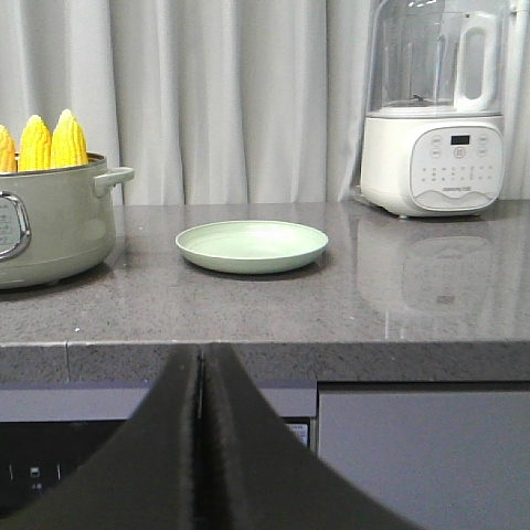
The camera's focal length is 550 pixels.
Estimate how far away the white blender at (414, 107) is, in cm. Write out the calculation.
Physical size ~ 22.0 cm
Endpoints: (367, 106), (500, 110)
Apparent size = sqrt((500 - 367)**2 + (110 - 106)**2) = 133 px
Depth = focal length * physical size / apparent size = 550 * 22.0 / 133 = 91.0 cm
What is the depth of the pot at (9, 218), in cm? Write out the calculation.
Physical size ~ 12.3 cm
Endpoints: (7, 173), (12, 287)
Apparent size = sqrt((12 - 7)**2 + (287 - 173)**2) = 114 px
Depth = focal length * physical size / apparent size = 550 * 12.3 / 114 = 59.3 cm
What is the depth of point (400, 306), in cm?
56.1
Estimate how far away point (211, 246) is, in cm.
75.3
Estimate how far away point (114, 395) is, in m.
0.514
